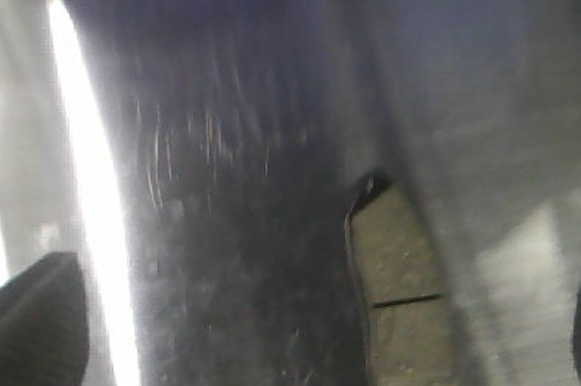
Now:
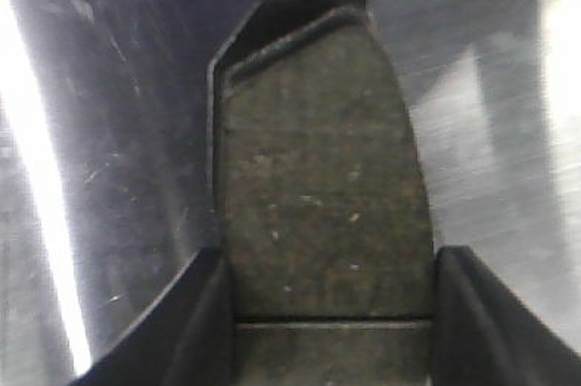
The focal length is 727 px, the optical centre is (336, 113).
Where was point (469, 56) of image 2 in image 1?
[550, 209]
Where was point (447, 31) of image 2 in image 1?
[529, 187]
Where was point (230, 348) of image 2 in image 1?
on the gripper
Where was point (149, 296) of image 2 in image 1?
out of view
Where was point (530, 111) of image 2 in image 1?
out of view
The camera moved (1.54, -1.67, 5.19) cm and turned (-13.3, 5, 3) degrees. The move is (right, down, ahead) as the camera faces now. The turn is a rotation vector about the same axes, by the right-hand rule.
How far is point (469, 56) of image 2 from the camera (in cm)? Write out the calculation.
In image 1: (550, 209)
Lens distortion: small
Corrected for the turn = (550, 209) rotated by (13.3, -5, -3) degrees = (482, 30)
Parallax in y = 30 - 56 = -26 px
Pixels from centre = 30 - 113 = -83 px
Depth = (focal length * move down - pixels from centre * move ahead) / parallax = (727 * (-1.67) - (-83) * 5.19) / (-26) = (-1214.09 - (-430.77)) / (-26) = -783.32 / (-26) = 30.1 cm
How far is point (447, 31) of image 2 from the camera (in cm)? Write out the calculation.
In image 1: (529, 187)
Lens distortion: small
Corrected for the turn = (529, 187) rotated by (13.3, -5, -3) degrees = (462, 9)
Parallax in y = 9 - 31 = -22 px
Pixels from centre = 9 - 113 = -104 px
Depth = (focal length * move down - pixels from centre * move ahead) / parallax = (727 * (-1.67) - (-104) * 5.19) / (-22) = (-1214.09 - (-539.76)) / (-22) = -674.33 / (-22) = 30.7 cm
